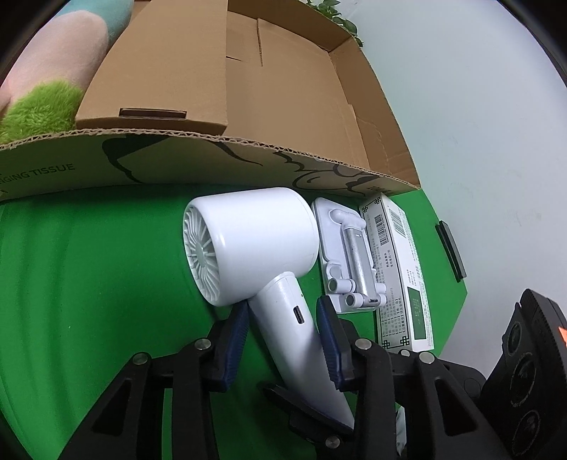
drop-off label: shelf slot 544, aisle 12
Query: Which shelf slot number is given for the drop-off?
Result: Slot 544
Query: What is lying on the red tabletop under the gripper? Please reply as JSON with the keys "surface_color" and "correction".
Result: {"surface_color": "green", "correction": "The surface under the gripper is green, not red."}
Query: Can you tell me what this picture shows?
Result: A black gripper reaches toward a white handheld device with a rounded head and a slim handle, lying on a green surface beside small boxed items and an open cardboard box.
Query: Depth to the point at (252,292), please. [cm]
Result: 10.3 centimetres.
